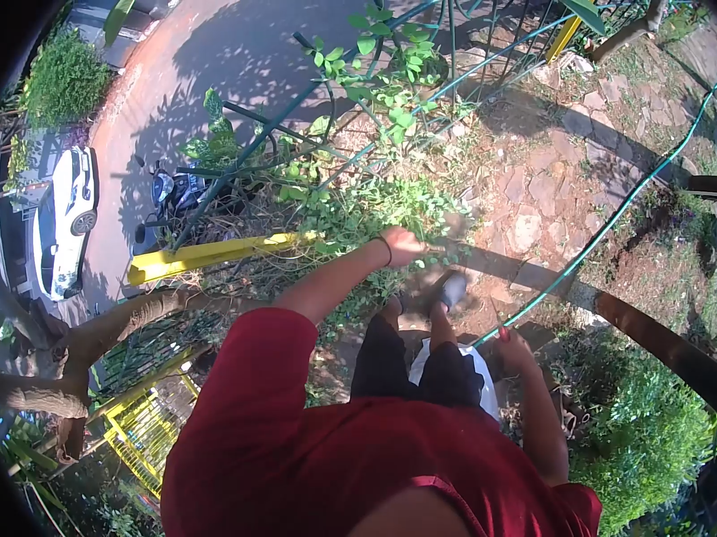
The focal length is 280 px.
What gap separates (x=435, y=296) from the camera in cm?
131.5

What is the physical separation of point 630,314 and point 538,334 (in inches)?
21.82

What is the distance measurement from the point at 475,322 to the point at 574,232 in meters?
0.702

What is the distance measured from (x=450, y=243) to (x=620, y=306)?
0.861 m

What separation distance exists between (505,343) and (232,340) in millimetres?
565

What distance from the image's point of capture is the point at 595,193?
37.71 inches

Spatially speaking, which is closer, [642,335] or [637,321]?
[642,335]

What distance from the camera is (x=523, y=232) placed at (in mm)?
1147

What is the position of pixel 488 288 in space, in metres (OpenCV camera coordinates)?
(0.638, 0.095, 1.245)

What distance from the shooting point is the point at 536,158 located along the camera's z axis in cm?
103.6

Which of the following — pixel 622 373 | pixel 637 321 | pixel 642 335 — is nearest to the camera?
pixel 642 335

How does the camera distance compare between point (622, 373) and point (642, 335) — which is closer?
point (642, 335)

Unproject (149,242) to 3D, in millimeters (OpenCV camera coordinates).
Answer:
(-1836, -242, 1889)

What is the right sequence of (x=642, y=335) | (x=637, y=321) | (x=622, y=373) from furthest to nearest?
1. (x=622, y=373)
2. (x=637, y=321)
3. (x=642, y=335)

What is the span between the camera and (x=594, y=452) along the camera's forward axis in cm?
96.7

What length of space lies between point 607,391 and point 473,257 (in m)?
1.224

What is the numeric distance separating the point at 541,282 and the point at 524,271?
12.2 centimetres

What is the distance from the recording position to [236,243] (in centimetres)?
80.7

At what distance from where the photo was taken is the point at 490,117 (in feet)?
3.427

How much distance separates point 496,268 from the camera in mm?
1215

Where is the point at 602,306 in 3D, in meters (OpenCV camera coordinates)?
(1.111, 0.170, 0.886)

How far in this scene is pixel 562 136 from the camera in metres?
0.968
